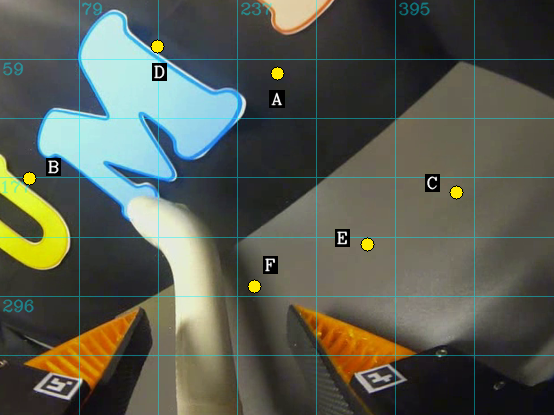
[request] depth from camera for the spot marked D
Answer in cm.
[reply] That's 36.5 centimeters.
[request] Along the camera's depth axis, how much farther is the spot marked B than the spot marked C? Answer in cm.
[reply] by 27.4 centimeters
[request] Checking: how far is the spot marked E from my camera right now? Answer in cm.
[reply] I'd estimate 19.7 centimeters.
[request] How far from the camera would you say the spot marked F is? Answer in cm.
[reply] Around 24.7 centimeters.
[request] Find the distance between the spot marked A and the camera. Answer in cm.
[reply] Looks like 42.6 centimeters.
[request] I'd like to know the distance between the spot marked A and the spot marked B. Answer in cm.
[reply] The distance is about 54.1 centimeters.
